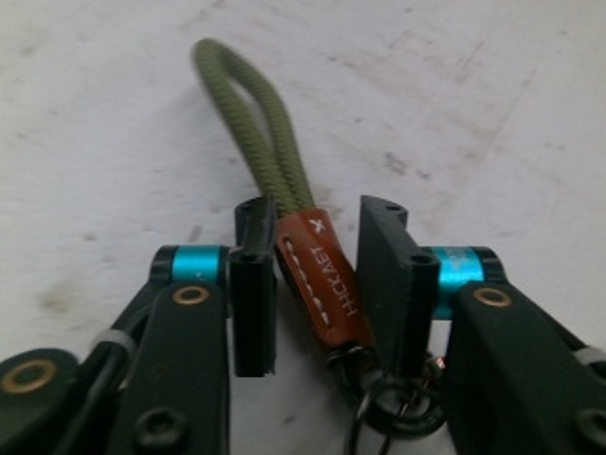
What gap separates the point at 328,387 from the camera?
0.091 metres

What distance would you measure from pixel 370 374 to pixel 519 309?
3.3 cm

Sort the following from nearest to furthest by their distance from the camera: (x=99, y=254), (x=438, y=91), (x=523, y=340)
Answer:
1. (x=523, y=340)
2. (x=99, y=254)
3. (x=438, y=91)

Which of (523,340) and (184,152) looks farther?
(184,152)

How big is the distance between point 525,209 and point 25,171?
154 mm

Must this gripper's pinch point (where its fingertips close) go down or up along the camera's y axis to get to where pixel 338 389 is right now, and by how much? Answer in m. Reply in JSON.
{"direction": "down", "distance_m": 0.029}

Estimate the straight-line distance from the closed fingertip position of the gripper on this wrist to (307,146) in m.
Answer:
0.039

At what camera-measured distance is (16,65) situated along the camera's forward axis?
0.457ft

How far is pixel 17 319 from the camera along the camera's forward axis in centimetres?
9.8

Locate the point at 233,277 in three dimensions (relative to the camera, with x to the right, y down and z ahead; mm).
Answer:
(-13, 9, 74)

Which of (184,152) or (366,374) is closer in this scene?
(366,374)

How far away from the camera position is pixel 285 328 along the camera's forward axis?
93 millimetres

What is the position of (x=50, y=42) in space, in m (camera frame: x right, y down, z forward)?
(-0.094, -0.069, 0.146)

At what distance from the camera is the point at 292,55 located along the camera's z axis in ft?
0.509

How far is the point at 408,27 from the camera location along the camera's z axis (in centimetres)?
17.1

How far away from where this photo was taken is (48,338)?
0.096m

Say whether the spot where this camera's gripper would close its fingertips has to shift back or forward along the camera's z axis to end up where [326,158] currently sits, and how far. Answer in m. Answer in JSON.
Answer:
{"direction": "forward", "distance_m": 0.020}

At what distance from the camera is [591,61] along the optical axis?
17.2 centimetres

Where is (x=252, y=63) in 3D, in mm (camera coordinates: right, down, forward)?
(-19, -61, 151)

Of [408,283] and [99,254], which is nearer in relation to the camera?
[408,283]

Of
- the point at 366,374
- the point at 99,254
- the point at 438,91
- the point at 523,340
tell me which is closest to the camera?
the point at 523,340

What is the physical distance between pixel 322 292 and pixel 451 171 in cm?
6.9

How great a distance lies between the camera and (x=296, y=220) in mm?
99

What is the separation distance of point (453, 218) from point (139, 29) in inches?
5.31

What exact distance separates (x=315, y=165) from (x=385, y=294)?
0.059 m

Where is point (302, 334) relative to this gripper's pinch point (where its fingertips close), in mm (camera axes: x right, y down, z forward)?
(-4, 18, -21)
